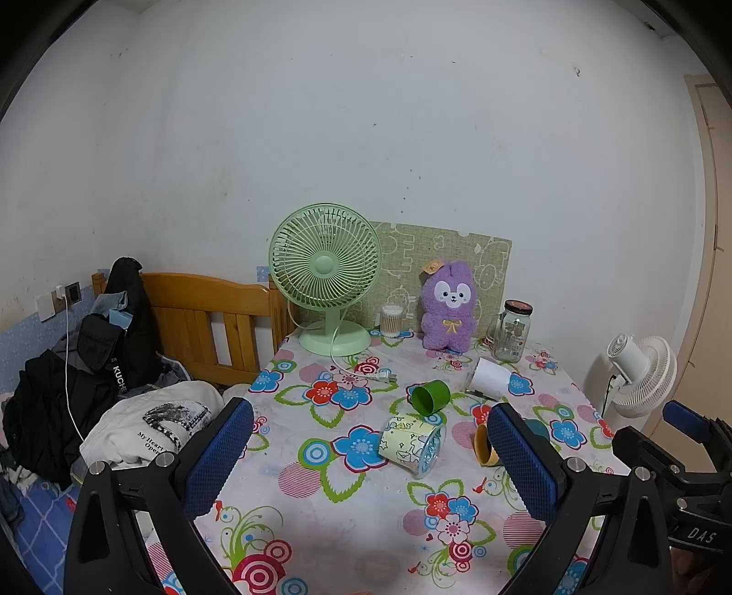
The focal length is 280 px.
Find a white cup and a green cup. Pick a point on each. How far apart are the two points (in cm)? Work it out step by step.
White cup: pixel (489, 377), depth ≈ 47.6 cm
Green cup: pixel (430, 397), depth ≈ 46.4 cm
Difference across the image ≈ 11.9 cm
Depth difference = 47.6 − 46.4 = 1.2 cm
Total distance = √(difference across the image² + depth difference²) = √(11.9² + 1.2²) = 12.0 cm
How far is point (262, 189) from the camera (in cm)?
66.0
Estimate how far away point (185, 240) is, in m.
0.721
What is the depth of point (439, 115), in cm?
56.0
